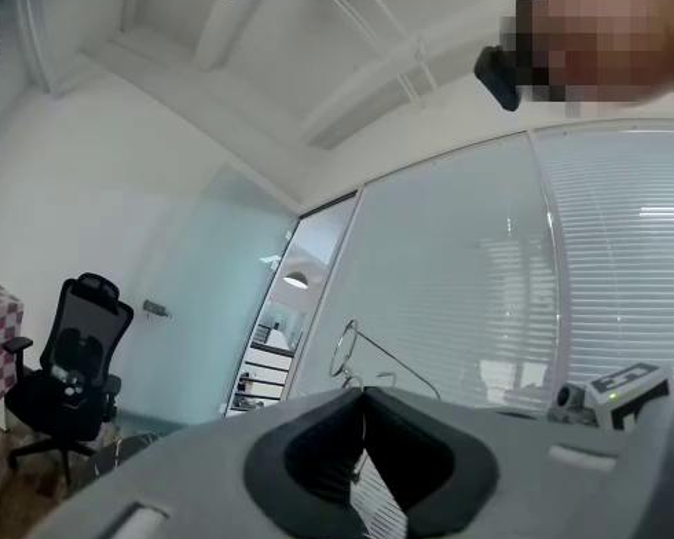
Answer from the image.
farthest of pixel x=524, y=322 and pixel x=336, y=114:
Pixel x=336, y=114
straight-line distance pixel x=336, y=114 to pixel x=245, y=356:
288 centimetres
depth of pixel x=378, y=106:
208 centimetres
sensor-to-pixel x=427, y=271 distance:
82 centimetres
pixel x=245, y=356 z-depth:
183 centimetres
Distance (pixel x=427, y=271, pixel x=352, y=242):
58 centimetres
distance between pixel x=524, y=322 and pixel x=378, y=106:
261 centimetres
